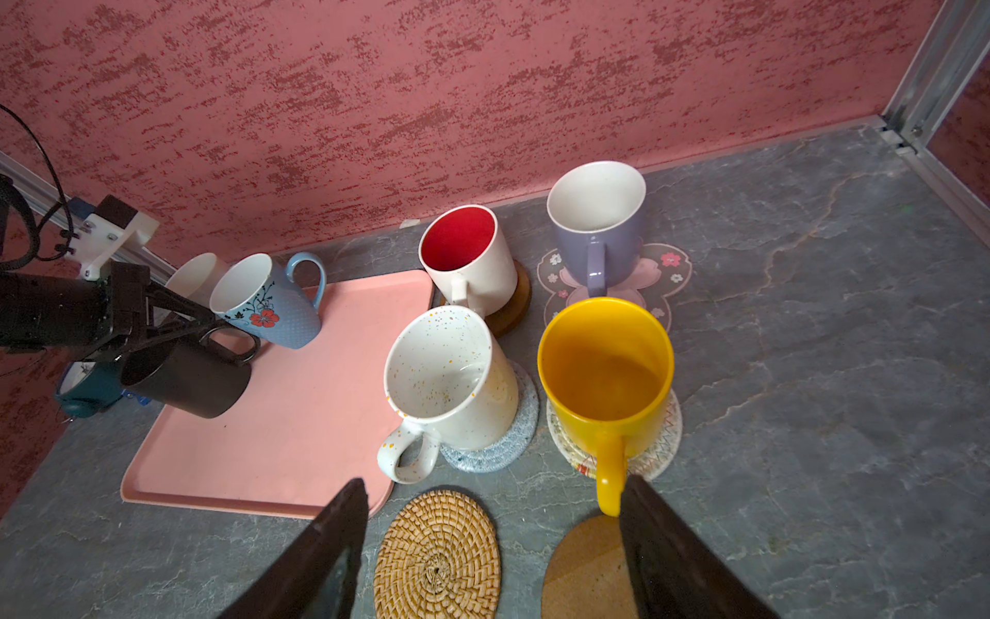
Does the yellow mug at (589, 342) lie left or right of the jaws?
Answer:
right
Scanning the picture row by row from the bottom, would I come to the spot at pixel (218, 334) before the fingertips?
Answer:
no
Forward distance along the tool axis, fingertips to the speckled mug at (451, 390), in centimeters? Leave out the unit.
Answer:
20.7
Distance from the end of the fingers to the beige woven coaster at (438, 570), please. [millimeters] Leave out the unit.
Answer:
231
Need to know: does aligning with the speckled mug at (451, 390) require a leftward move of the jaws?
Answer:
yes
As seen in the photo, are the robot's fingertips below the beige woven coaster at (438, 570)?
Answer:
no
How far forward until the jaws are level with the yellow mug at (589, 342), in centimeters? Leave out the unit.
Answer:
16.3
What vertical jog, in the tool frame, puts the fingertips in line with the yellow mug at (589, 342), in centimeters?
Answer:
down 6.0
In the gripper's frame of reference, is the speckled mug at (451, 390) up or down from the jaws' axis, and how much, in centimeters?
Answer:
down 14.0
